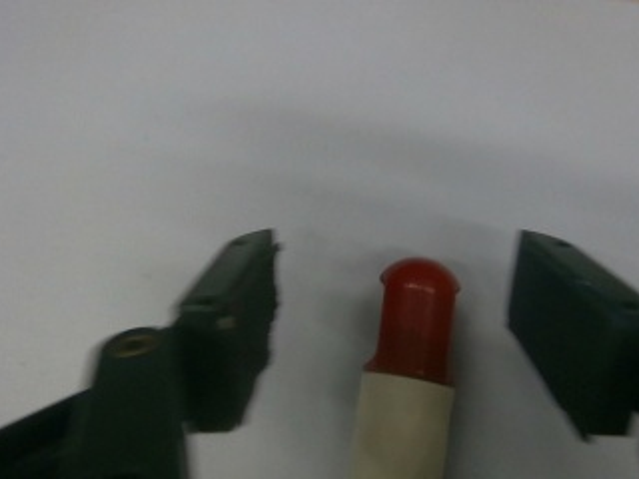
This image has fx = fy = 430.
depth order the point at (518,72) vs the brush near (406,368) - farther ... the point at (518,72)
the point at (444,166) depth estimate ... 145 millimetres
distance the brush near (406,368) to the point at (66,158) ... 140 millimetres
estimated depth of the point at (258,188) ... 149 millimetres
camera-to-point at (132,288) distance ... 141 millimetres
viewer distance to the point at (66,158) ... 162 millimetres
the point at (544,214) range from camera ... 135 millimetres
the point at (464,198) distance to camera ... 140 millimetres
